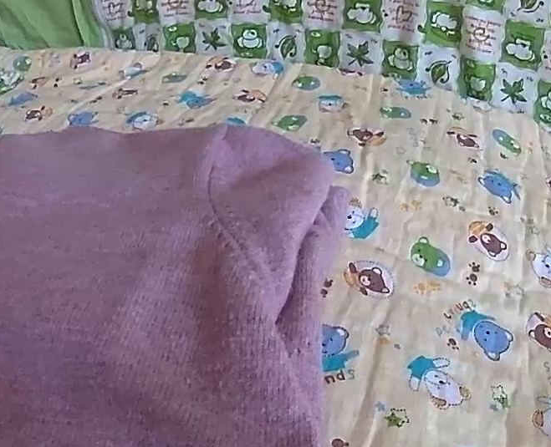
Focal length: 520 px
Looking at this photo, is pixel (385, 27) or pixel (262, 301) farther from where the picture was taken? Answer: pixel (385, 27)
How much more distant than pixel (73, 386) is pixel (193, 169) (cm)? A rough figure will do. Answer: 14 cm
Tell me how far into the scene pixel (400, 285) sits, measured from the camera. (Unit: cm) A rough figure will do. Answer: 31 cm
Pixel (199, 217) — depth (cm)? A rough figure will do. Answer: 25 cm
